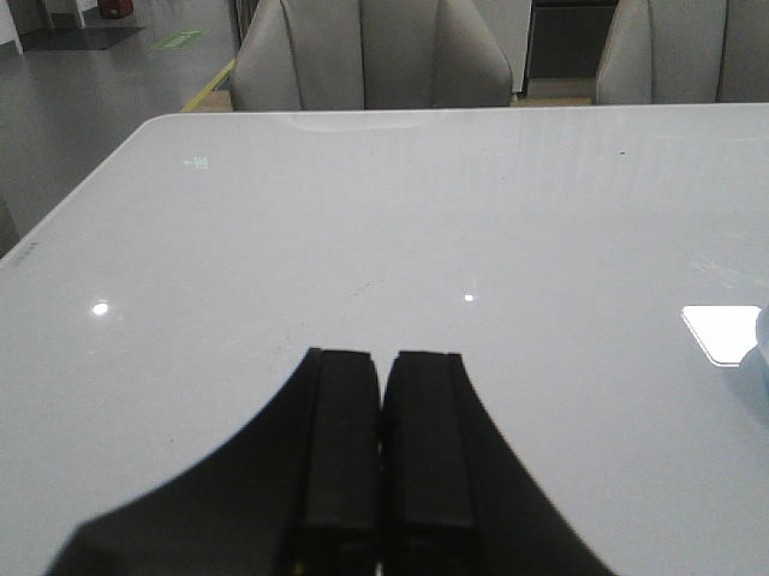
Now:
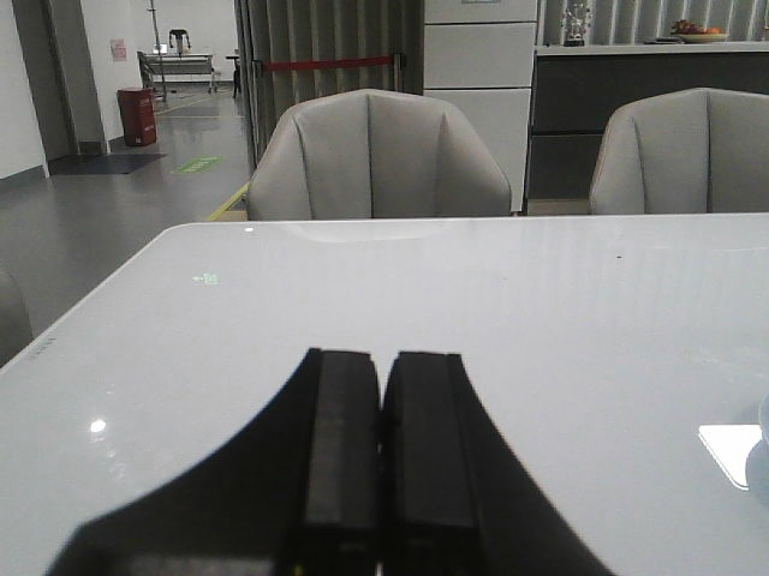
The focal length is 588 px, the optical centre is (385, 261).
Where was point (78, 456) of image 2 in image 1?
[72, 367]
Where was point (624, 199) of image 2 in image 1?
[630, 85]
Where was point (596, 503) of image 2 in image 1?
[584, 412]
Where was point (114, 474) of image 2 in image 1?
[109, 385]
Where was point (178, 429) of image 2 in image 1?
[171, 338]
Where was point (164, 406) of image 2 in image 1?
[155, 314]
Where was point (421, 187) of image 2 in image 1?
[416, 71]
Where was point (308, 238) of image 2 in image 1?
[297, 130]
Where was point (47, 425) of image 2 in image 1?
[38, 334]
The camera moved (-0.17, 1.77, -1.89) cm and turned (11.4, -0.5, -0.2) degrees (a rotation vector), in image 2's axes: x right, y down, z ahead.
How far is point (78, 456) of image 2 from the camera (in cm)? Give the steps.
Same point in image 1: (72, 367)
Lens distortion: small
With the camera's turn undone = (72, 367) rotated by (-11.4, 0.5, 0.2) degrees = (60, 492)
Disparity in y = 492 - 456 = 36 px
Pixels from centre = 492 - 261 = 231 px
Depth = (focal length * move down - pixels from centre * move ahead) / disparity = (588 * 1.77 - 231 * (-1.89)) / 36 = (1040.76 - (-436.59)) / 36 = 1477.35 / 36 = 41.0 cm
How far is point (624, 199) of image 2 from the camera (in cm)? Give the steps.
Same point in image 1: (630, 85)
Lens distortion: small
With the camera's turn undone = (630, 85) rotated by (-11.4, 0.5, 0.2) degrees = (627, 207)
Disparity in y = 207 - 199 = 8 px, too small to triangulate
Estimated depth ≈ 101.5 cm
